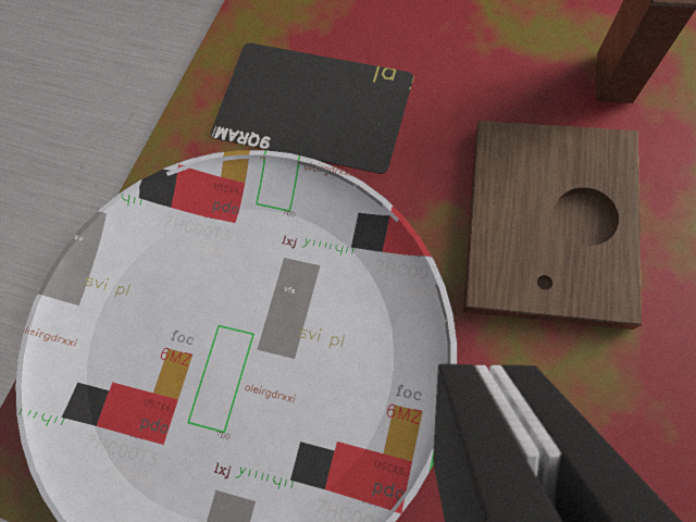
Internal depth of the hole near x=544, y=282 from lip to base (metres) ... 0.004 m
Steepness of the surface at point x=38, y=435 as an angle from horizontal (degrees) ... 31°
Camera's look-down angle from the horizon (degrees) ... 72°
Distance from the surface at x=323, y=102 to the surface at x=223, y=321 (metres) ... 0.112 m
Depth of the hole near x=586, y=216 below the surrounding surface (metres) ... 0.006 m
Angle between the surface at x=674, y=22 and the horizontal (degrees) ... 90°
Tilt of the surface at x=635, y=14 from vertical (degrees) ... 0°
